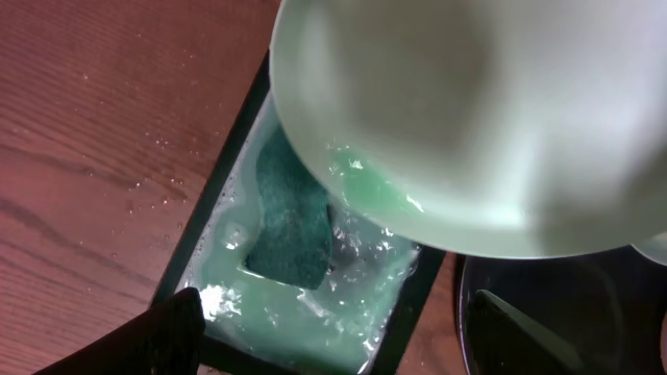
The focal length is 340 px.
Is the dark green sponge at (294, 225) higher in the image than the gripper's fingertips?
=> yes
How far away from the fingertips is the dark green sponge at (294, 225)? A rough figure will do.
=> 19 centimetres
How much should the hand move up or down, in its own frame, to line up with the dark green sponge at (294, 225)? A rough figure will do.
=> 8 centimetres down
